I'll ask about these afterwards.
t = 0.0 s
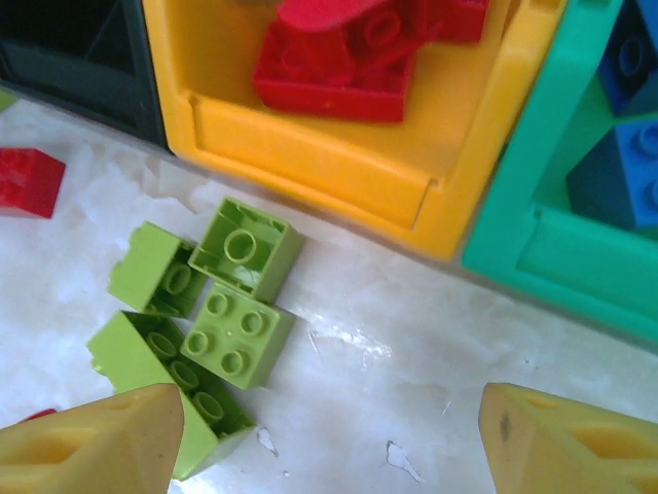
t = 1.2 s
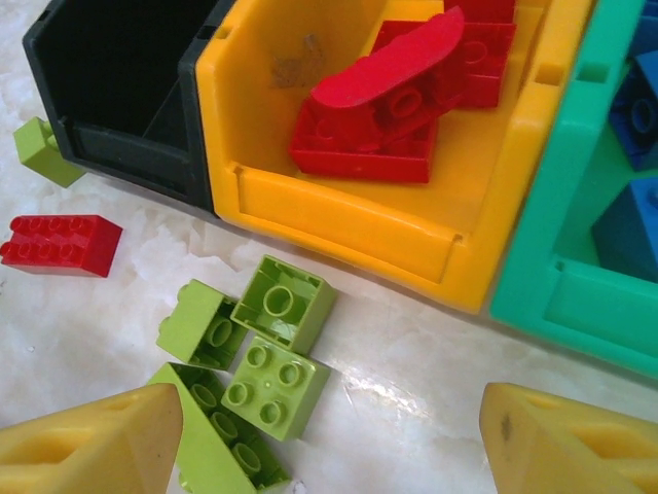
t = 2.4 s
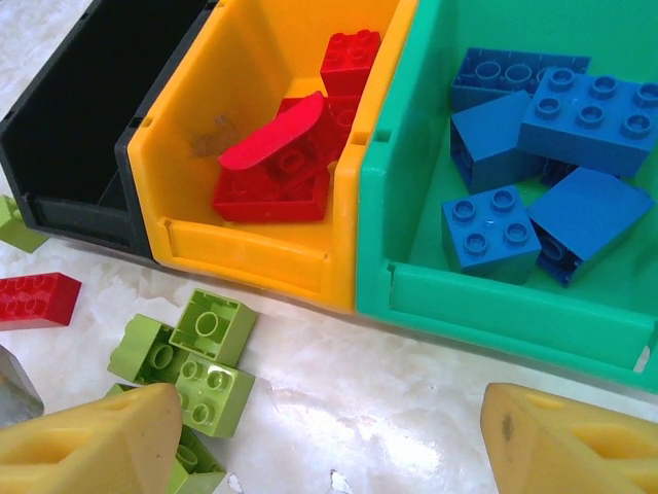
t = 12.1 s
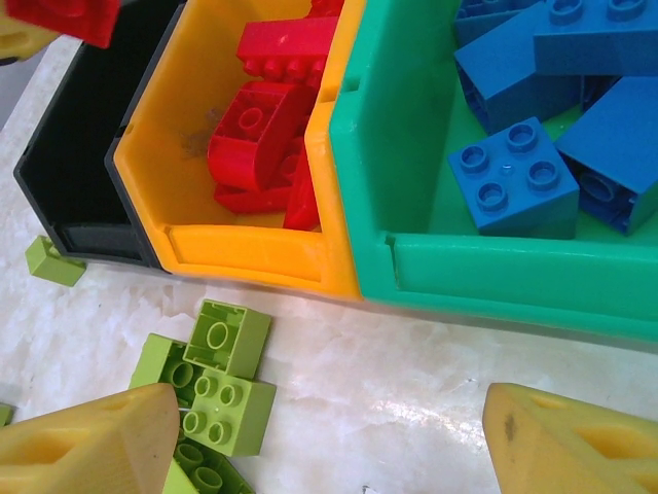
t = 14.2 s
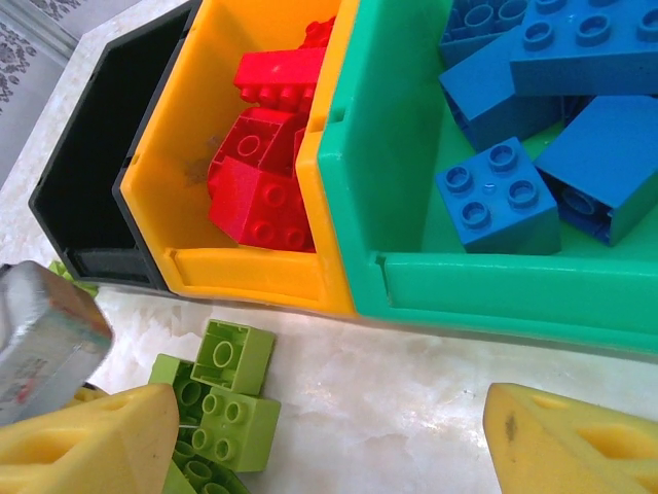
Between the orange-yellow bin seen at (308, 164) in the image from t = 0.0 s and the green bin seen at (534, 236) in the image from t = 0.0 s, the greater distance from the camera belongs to the orange-yellow bin.
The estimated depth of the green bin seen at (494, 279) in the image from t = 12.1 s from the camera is 12.4 cm.
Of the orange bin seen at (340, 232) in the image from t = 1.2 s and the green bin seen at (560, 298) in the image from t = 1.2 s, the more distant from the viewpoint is the orange bin.
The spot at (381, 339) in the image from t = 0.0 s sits 16.1 cm from the camera.
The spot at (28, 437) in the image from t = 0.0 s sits 6.7 cm from the camera.
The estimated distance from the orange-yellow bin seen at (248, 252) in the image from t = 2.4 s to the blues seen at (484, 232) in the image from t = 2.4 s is 10.8 cm.
